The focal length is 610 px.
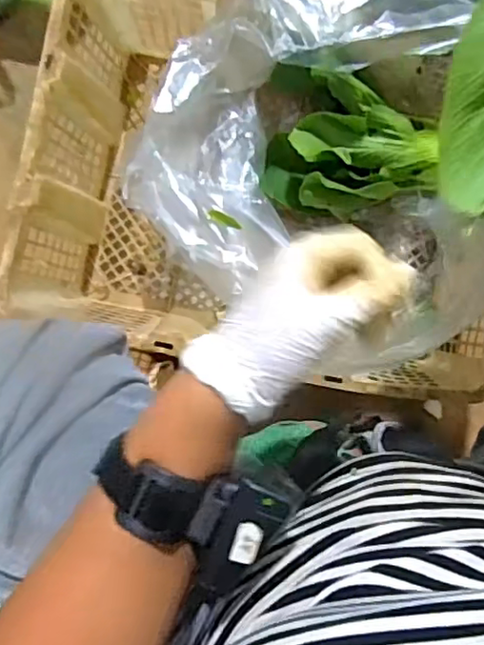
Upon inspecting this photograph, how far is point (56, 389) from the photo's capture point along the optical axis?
1.436 ft

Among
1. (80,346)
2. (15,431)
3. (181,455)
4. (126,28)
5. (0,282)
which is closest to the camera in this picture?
(181,455)

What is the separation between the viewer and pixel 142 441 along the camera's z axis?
32.6 centimetres

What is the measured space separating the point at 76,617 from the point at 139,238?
46.8 cm

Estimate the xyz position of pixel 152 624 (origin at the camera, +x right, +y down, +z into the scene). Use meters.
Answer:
(-0.045, 0.159, 0.337)

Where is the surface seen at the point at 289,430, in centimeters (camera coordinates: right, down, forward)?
(4.6, 9.8, 55.8)

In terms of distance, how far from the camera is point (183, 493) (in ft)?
1.048

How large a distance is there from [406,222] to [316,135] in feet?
0.547

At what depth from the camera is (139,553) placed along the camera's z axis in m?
0.337

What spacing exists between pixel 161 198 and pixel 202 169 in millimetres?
54

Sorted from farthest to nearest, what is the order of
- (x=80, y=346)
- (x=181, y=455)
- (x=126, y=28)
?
(x=126, y=28) > (x=80, y=346) > (x=181, y=455)

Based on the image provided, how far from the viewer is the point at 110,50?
2.250ft

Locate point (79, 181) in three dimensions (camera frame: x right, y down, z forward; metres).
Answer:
(-0.168, -0.151, 0.674)

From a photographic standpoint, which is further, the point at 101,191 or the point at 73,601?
the point at 101,191

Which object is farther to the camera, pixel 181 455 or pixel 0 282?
pixel 0 282

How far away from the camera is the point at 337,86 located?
632mm

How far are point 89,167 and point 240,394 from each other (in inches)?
18.41

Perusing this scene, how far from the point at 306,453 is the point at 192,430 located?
0.599 feet

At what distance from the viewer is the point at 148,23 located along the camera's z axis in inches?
26.12

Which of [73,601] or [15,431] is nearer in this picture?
[73,601]

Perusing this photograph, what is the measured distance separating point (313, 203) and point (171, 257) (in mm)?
188

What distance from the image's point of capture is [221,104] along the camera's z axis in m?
0.659

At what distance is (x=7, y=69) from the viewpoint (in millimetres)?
843
